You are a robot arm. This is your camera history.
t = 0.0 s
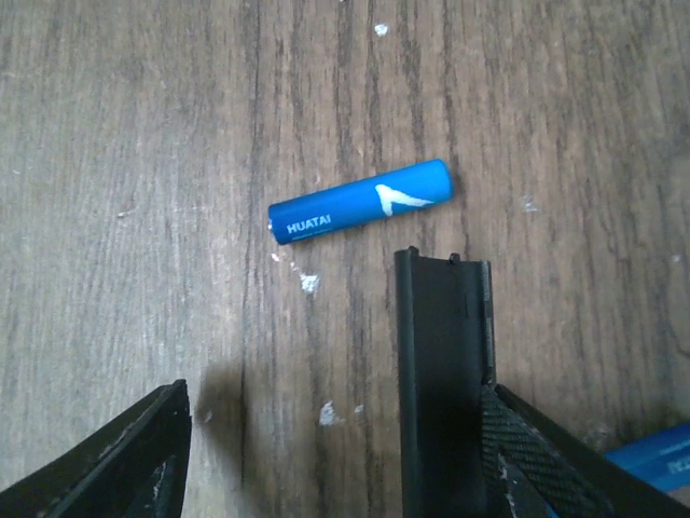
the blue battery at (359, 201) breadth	0.4 inches.
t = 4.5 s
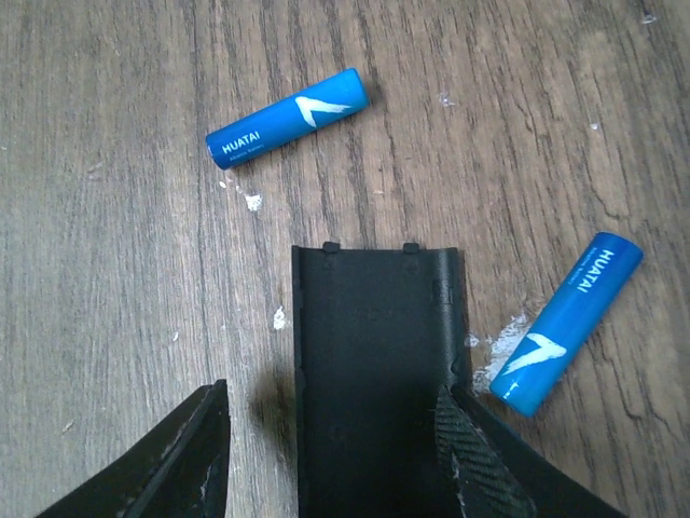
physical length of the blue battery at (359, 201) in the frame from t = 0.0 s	1.7 inches.
